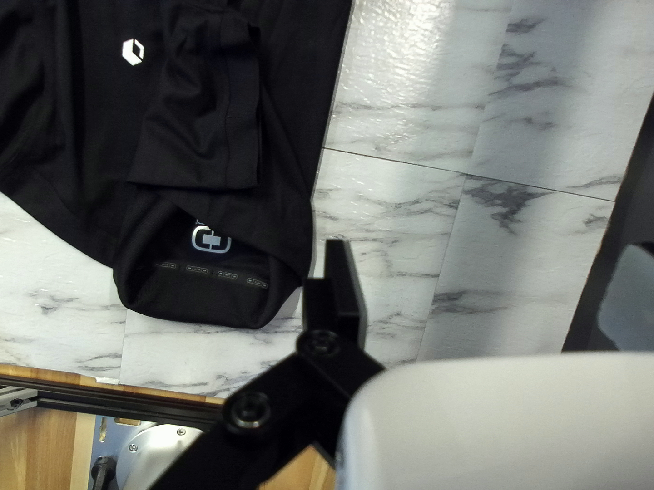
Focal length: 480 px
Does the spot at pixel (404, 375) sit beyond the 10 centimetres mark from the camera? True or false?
False
